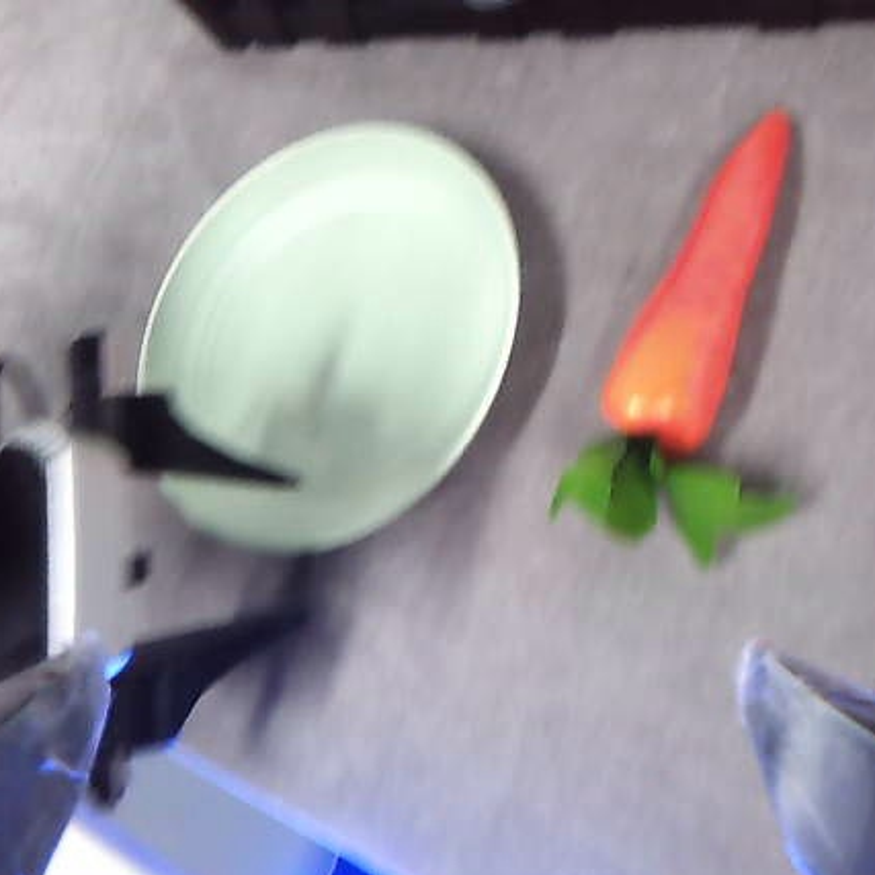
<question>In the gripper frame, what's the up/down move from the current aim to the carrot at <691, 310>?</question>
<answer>Up 1.2 centimetres</answer>
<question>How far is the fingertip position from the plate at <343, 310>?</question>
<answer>32.9 centimetres</answer>
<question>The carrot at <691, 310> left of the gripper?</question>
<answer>No</answer>
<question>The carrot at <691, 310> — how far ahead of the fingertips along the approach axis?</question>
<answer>21.9 centimetres</answer>
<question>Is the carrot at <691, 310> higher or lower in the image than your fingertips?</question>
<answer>Higher</answer>
